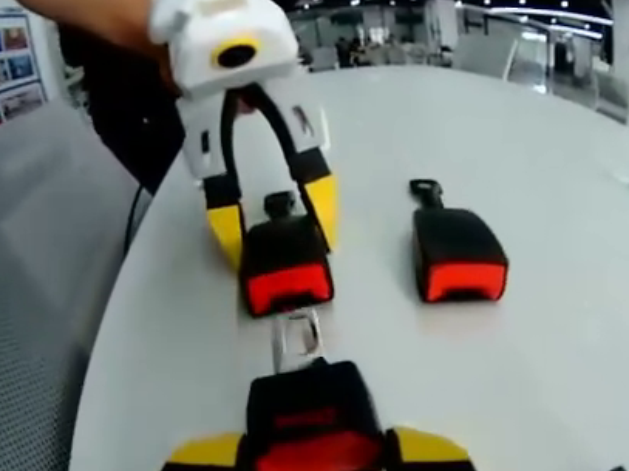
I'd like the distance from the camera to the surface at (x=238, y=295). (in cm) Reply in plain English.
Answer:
The estimated depth of the surface at (x=238, y=295) from the camera is 20.5 cm.
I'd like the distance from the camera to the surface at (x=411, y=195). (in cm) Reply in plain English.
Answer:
The depth at the surface at (x=411, y=195) is 28.9 cm.
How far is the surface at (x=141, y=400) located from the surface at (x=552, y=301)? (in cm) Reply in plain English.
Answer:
The estimated distance from the surface at (x=552, y=301) to the surface at (x=141, y=400) is 25.1 cm.
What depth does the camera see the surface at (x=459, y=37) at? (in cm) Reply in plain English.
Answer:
The photo places the surface at (x=459, y=37) at a depth of 151.7 cm.
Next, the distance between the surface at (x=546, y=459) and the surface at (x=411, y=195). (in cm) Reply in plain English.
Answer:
Straight-line distance, the surface at (x=546, y=459) to the surface at (x=411, y=195): 23.8 cm.
